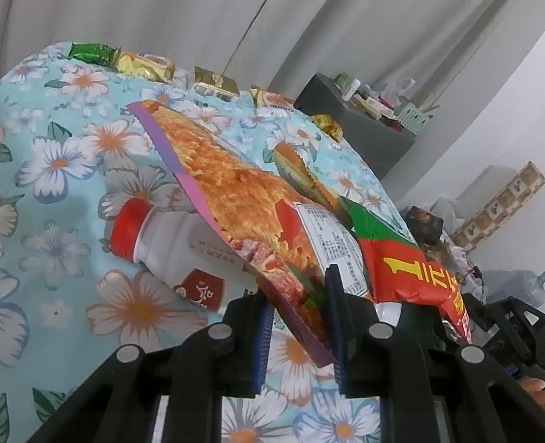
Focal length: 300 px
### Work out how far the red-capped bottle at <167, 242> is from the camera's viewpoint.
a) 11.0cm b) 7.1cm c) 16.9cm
c

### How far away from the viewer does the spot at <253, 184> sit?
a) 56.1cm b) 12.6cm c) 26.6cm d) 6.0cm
b

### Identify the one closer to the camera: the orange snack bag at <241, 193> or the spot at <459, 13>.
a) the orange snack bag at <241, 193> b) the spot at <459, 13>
a

